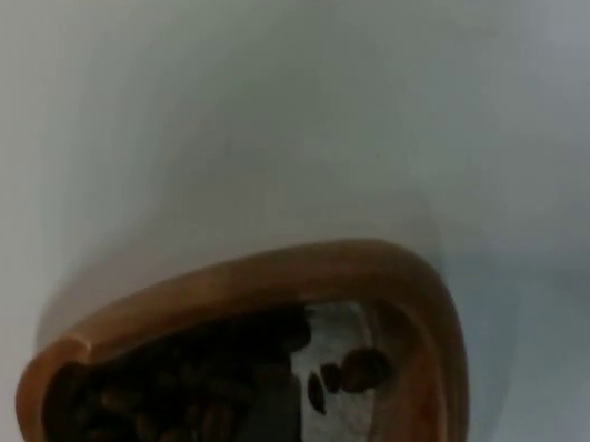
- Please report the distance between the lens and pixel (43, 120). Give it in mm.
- 154 mm.
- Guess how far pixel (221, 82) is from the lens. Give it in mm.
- 154 mm.
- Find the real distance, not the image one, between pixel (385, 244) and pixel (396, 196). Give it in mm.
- 12 mm.
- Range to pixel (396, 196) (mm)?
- 159 mm.
